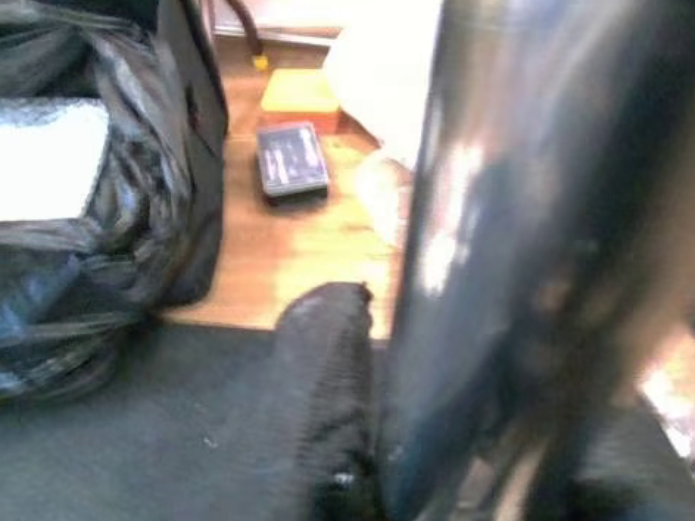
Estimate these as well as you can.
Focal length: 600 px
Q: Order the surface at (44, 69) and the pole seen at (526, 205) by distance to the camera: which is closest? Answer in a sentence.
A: That would be the pole seen at (526, 205).
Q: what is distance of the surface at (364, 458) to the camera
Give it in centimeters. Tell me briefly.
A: Somewhere near 6.2 cm.
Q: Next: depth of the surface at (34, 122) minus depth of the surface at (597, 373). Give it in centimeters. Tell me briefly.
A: 60.5 cm farther.
